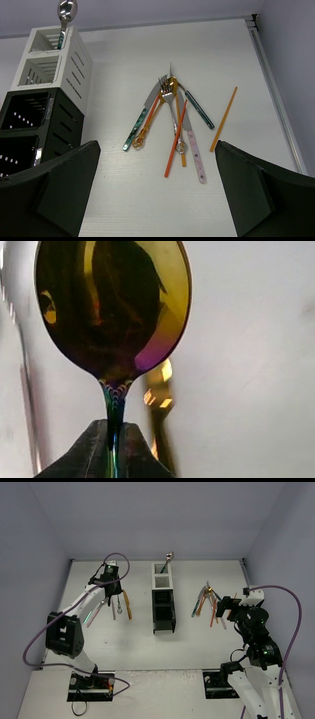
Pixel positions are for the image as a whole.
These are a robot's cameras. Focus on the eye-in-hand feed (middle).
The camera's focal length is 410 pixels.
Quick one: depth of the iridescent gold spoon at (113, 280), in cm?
11.6
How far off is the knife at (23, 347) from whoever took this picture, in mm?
271
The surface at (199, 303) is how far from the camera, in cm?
29.1
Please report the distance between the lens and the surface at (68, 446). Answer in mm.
278
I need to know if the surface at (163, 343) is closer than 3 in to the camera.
no
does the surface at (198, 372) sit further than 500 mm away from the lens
no
